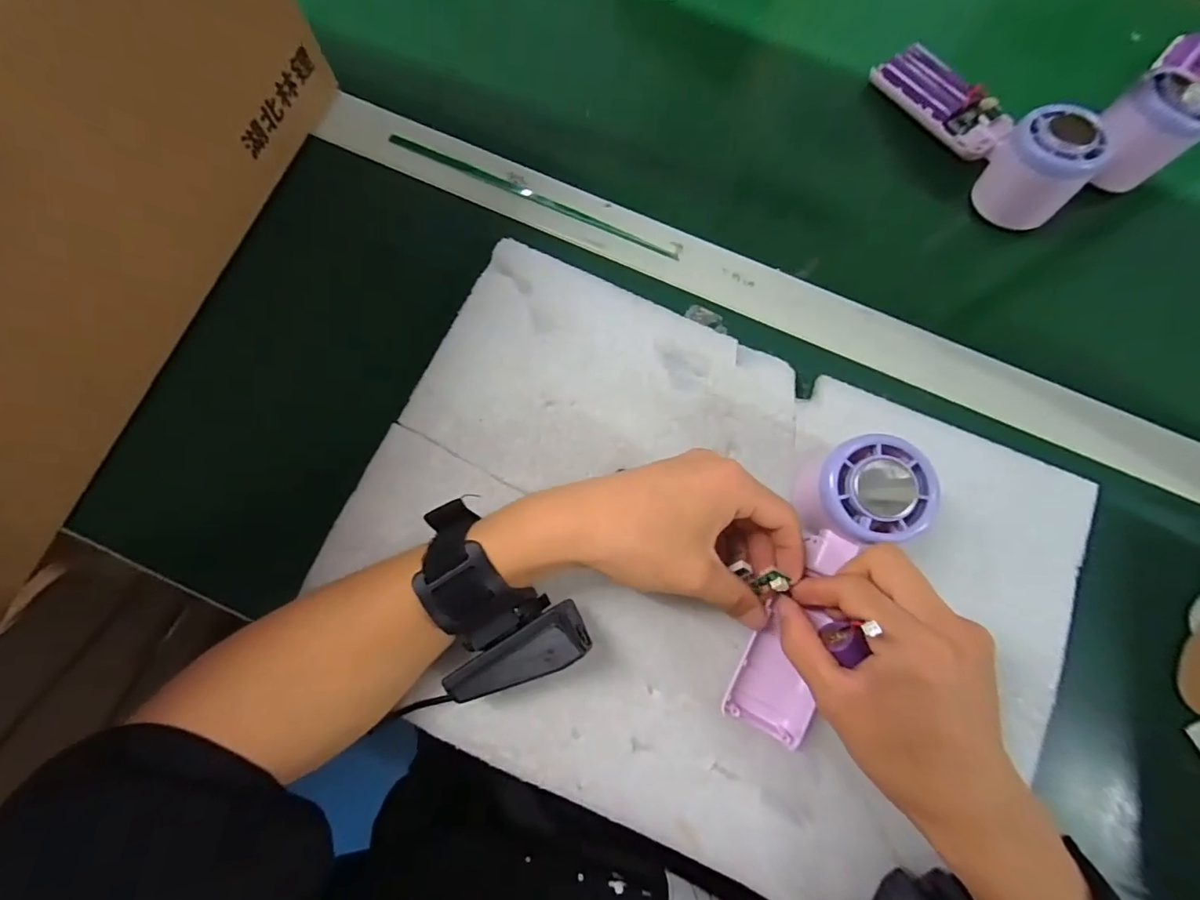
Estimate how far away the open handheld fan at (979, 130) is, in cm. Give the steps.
Edge pixels: (911, 44), (1052, 217)
Physical size ≈ 15.6 cm
Size in the image = √((1052 - 911)² + (217 - 44)²) = 223 px
Focal length ≈ 510 px
Depth = focal length × physical size / size in the image = 510 × 15.6 / 223 = 35.7 cm
